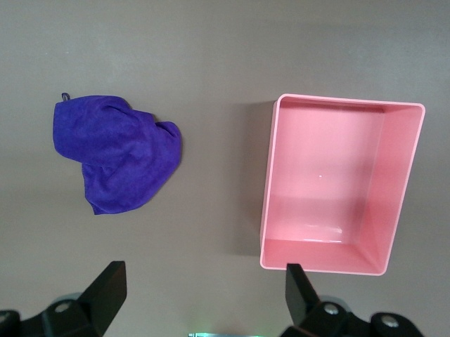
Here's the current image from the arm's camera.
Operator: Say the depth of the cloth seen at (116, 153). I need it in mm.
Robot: approx. 552 millimeters
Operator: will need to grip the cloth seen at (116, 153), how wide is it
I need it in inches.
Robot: approx. 9.8 inches
